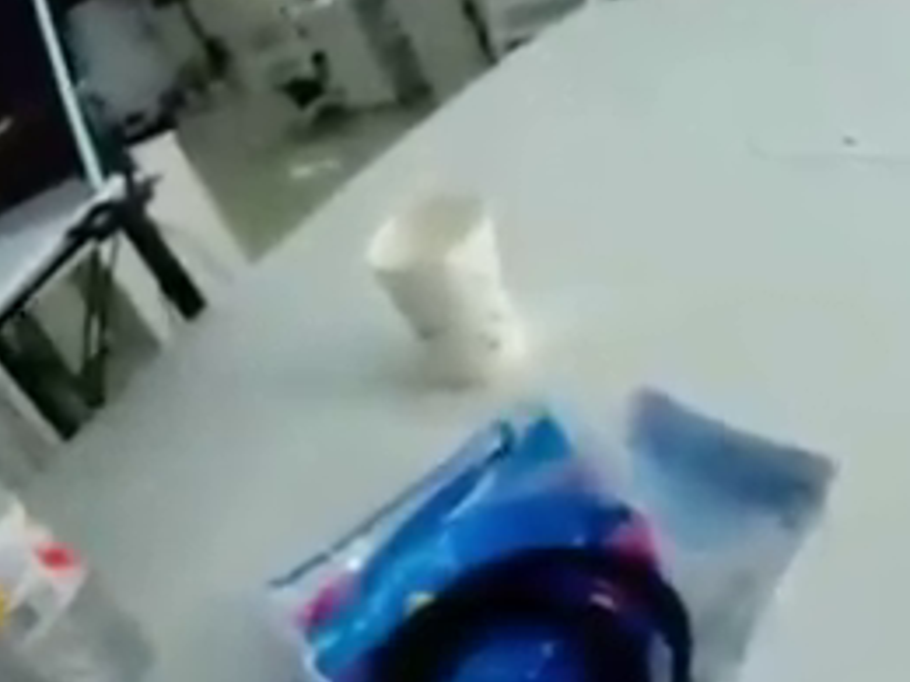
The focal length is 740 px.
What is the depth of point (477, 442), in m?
0.317
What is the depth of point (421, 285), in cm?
35.0
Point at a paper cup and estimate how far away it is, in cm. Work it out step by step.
Pixel: (484, 337)
Edges: (410, 204), (501, 370)
Apparent size = √((501 − 410)² + (370 − 204)²) = 189 px
Physical size ≈ 10.3 cm
Depth = focal length × physical size / apparent size = 740 × 10.3 / 189 = 40.3 cm
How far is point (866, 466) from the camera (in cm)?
24.4
